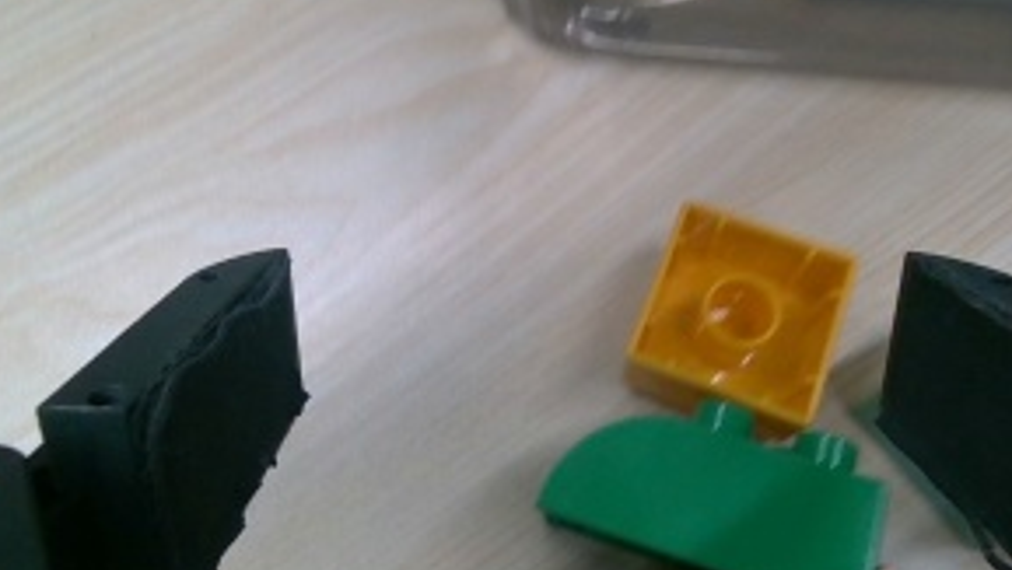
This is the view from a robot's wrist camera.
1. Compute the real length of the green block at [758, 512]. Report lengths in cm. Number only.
4.4
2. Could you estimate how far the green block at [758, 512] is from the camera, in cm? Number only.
10.9
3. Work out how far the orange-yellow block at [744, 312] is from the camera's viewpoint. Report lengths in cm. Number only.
13.6
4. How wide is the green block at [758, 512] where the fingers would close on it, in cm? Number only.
2.5
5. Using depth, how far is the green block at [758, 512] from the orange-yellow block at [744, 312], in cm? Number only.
3.8
